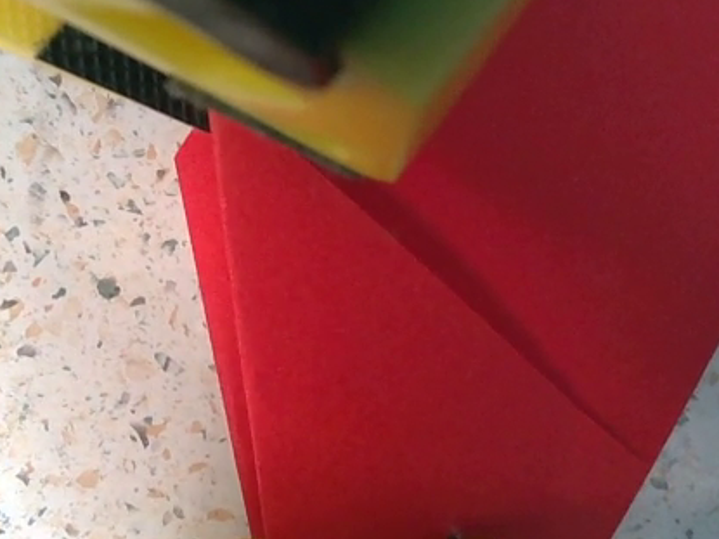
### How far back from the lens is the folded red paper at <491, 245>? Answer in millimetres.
109 mm

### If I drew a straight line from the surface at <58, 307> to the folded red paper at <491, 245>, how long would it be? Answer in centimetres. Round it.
7 cm

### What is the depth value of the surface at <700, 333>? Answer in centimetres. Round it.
12 cm

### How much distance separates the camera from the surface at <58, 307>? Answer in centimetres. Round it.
11 cm

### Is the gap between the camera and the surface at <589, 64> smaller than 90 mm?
No

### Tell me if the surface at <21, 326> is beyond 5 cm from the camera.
Yes

